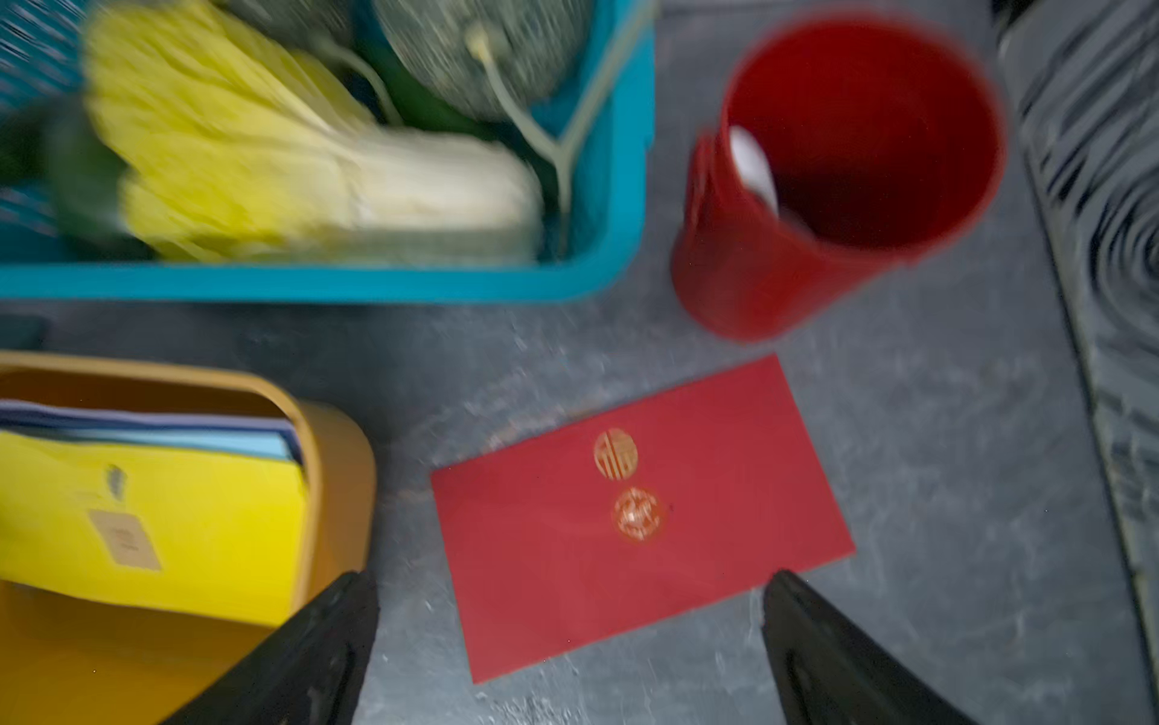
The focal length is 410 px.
If a plate must go to the right of both the red metal cup and the bright yellow paper envelope at x=171, y=530 in the image, which one must it go beside, the bright yellow paper envelope at x=171, y=530 or the red metal cup? Answer: The red metal cup
A gripper sweeps horizontally across the image from the right edge to the left edge. Which does it pass first, the bright yellow paper envelope at x=171, y=530 or the red metal cup? Answer: The red metal cup
Measuring distance in pixels from the image's bottom edge, which of the red metal cup or the red paper envelope at x=617, y=522 is farther? Answer: The red metal cup
Using top-left origin pixel coordinates, which of the bright yellow paper envelope at x=171, y=530 or the red metal cup has the maximum vertical coordinate? Answer: The bright yellow paper envelope
